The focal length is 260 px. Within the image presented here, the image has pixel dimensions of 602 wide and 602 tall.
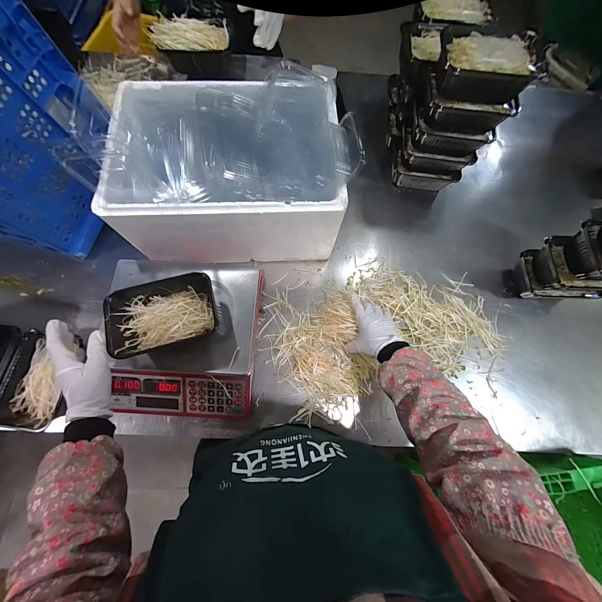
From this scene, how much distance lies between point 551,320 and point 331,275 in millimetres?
566

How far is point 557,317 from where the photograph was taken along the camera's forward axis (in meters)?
0.674

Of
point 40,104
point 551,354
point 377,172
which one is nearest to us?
point 40,104

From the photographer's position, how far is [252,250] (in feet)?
2.020

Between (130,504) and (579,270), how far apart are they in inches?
67.57

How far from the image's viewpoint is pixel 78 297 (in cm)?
66.1

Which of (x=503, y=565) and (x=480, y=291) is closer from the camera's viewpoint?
(x=503, y=565)

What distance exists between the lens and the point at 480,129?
56.8cm

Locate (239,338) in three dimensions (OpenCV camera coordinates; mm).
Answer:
(-119, 72, 510)

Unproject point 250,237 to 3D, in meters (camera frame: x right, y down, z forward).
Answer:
(-0.110, -0.137, 0.570)

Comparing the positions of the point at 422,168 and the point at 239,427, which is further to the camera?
the point at 422,168

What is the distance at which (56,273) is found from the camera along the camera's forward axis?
2.108 feet

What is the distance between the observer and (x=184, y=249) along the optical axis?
2.006 feet

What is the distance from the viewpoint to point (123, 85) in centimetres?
53.3

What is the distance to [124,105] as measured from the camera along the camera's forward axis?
1.751 ft

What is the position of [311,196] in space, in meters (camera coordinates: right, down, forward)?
(0.020, -0.190, 0.480)

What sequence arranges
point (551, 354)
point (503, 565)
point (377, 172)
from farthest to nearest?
point (377, 172)
point (551, 354)
point (503, 565)

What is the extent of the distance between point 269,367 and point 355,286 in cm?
28.5

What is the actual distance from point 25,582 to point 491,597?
41.7 centimetres

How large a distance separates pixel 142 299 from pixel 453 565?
539mm

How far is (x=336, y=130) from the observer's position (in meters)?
0.480

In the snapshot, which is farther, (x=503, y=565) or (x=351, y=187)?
(x=351, y=187)

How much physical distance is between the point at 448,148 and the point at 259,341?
2.077 ft
